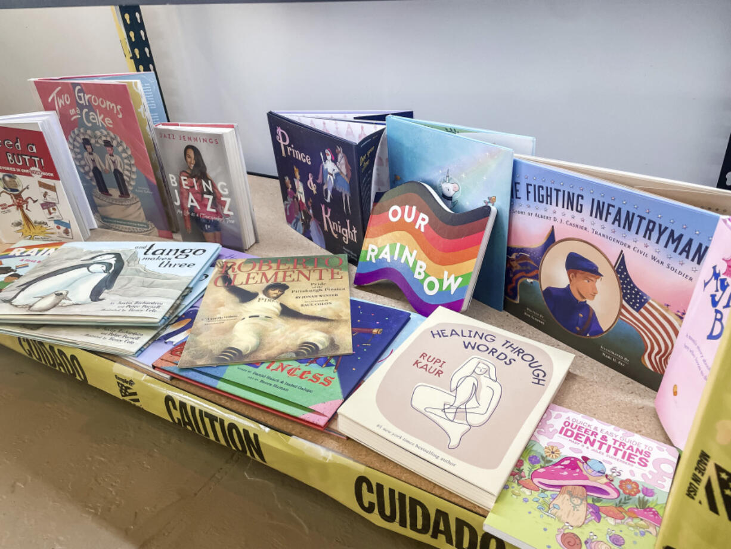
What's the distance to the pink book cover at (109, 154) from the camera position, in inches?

44.7in

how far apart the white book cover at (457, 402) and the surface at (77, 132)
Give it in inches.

31.8in

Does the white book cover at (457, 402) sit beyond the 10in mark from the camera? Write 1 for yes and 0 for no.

1

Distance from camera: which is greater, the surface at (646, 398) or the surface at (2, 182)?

the surface at (2, 182)

